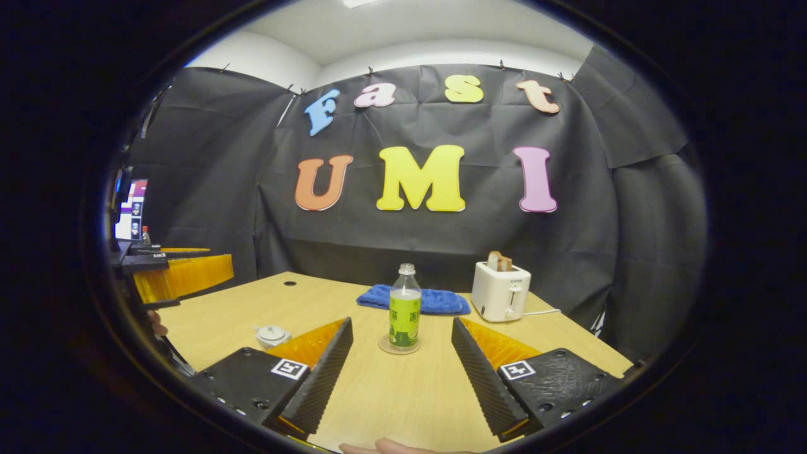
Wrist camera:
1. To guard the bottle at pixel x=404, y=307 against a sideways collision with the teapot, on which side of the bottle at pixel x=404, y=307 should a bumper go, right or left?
left
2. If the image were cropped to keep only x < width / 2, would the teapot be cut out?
no
